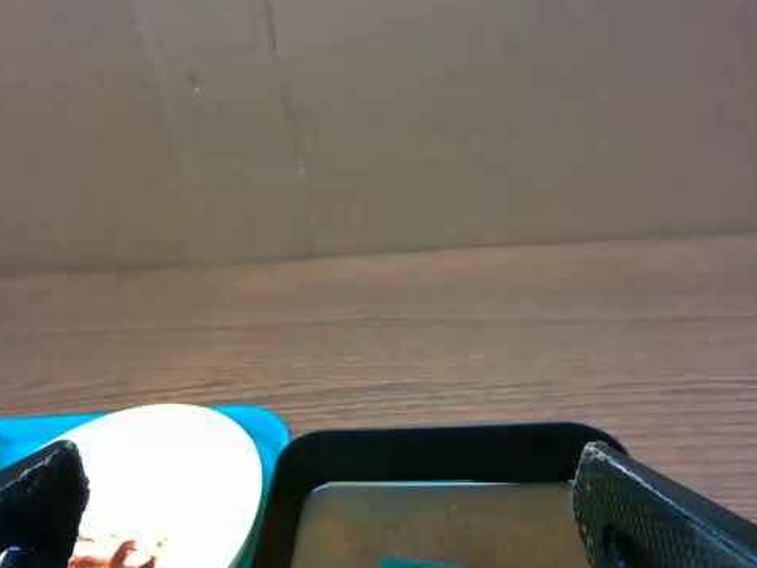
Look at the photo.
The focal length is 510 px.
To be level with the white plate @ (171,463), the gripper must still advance 0.194 m.
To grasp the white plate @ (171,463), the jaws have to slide left.
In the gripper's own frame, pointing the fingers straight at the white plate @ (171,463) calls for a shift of 0.108 m left and 0.187 m down.
